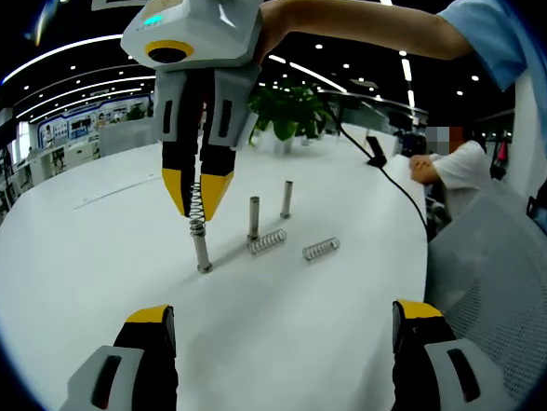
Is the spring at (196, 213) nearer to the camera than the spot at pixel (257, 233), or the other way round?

The spring at (196, 213).

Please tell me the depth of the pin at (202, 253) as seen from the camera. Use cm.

19 cm.

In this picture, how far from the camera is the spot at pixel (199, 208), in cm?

17 cm.

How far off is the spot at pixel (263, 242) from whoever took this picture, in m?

0.25 m.

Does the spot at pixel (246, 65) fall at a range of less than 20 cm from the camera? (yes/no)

Yes.

